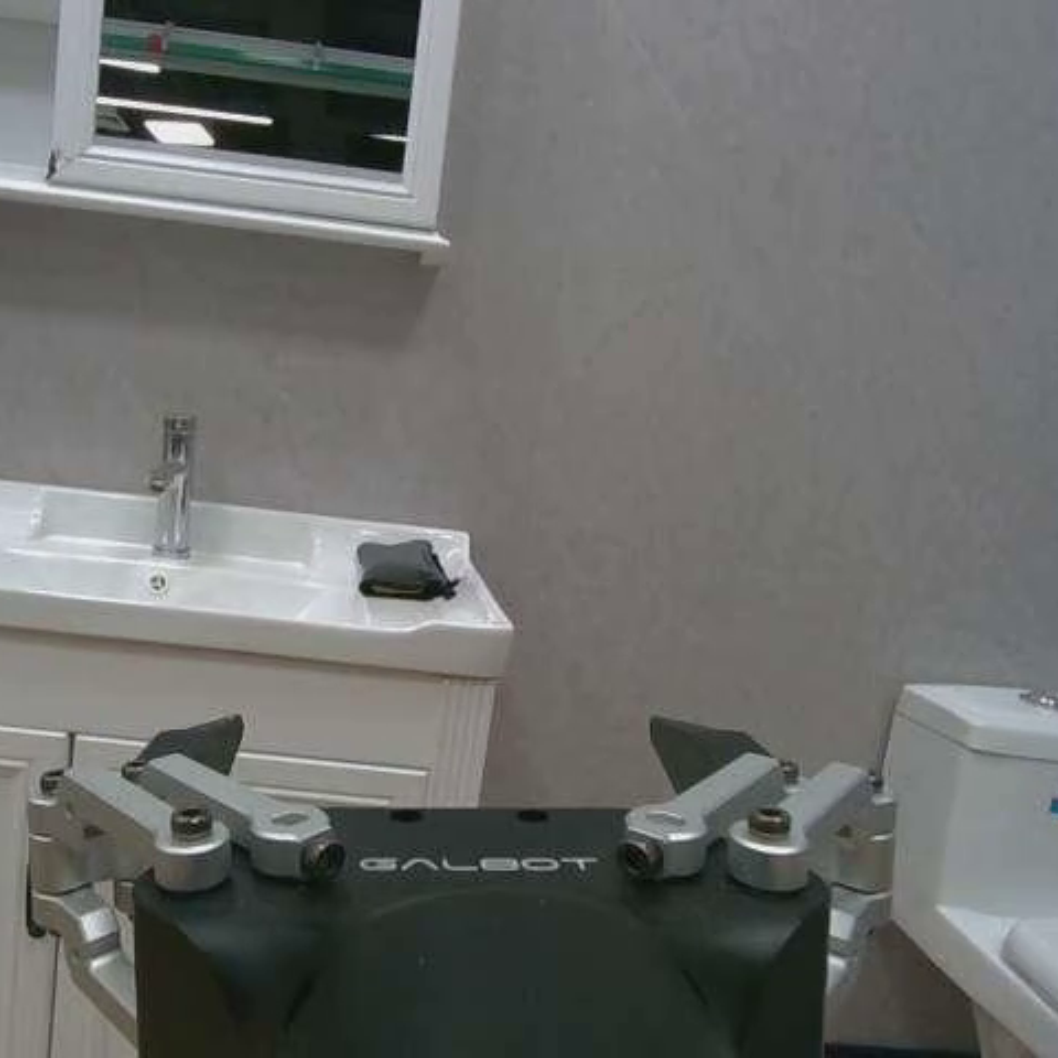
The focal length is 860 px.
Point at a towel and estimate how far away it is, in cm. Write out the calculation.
Position in the image: (406, 569)
Edges: (359, 572), (445, 568)
Size in the image = √((445 − 359)² + (572 − 568)²) = 86 px
Actual size ≈ 11.1 cm
Depth = focal length × actual size ÷ size in the image = 860 × 11.1 ÷ 86 = 111.0 cm
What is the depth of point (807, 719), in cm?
128.0
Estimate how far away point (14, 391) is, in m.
1.182
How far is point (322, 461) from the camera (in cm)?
121.0
